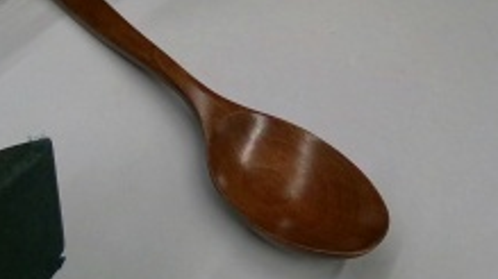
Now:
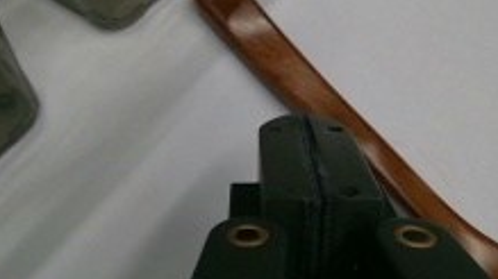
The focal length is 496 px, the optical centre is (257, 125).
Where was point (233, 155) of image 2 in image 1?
[62, 75]
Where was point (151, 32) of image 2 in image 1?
[8, 6]
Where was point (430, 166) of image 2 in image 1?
[205, 75]
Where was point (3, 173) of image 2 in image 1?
out of view
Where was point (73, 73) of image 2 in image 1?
out of view
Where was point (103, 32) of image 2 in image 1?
out of view
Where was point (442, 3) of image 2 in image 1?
out of view
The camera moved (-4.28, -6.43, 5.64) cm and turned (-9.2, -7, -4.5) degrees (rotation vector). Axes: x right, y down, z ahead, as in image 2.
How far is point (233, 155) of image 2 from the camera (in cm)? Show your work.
Same point in image 1: (62, 75)
Lens distortion: small
Corrected for the turn = (62, 75) rotated by (9.2, 7, 4.5) degrees = (132, -17)
Shift in y = -17 - 155 = -172 px
Pixels from centre = -17 - 125 = -142 px
Depth = (focal length * move down - pixels from centre * move ahead) / shift = (496 * (-6.43) - (-142) * 5.64) / (-172) = (-3189.28 - (-800.88)) / (-172) = -2388.4 / (-172) = 13.9 cm
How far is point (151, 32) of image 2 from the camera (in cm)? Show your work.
Same point in image 1: (8, 6)
Lens distortion: small
Corrected for the turn = (8, 6) rotated by (9.2, 7, 4.5) degrees = (82, -91)
Shift in y = -91 - 32 = -123 px
Pixels from centre = -91 - 125 = -216 px
Depth = (focal length * move down - pixels from centre * move ahead) / shift = (496 * (-6.43) - (-216) * 5.64) / (-123) = (-3189.28 - (-1218.24)) / (-123) = -1971.04 / (-123) = 16.0 cm
